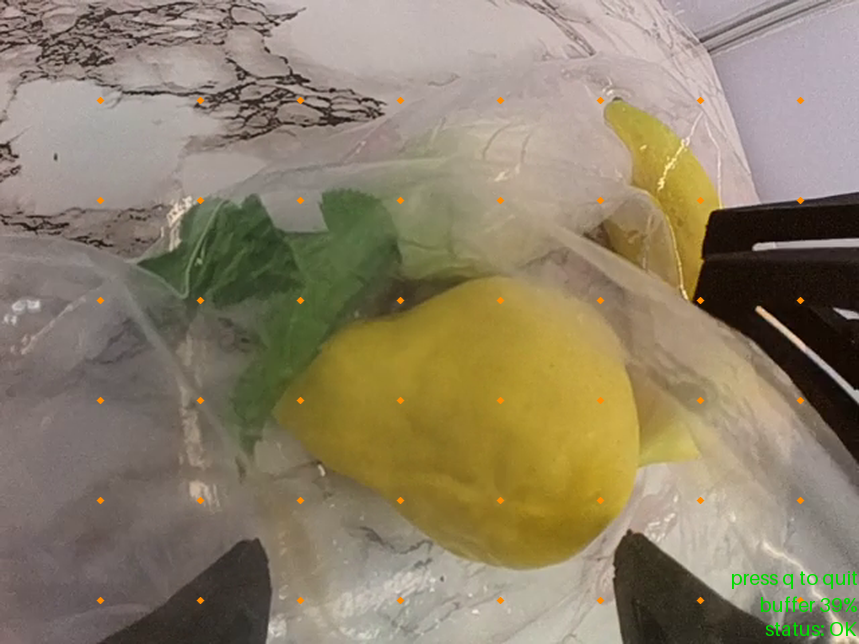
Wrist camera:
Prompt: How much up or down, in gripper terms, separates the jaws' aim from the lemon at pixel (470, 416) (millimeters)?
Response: 37 mm up in the tool frame.

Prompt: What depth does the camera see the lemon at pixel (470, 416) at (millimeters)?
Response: It's about 85 mm away.

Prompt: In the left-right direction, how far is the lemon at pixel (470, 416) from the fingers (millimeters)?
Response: It comes to 5 mm to the right.

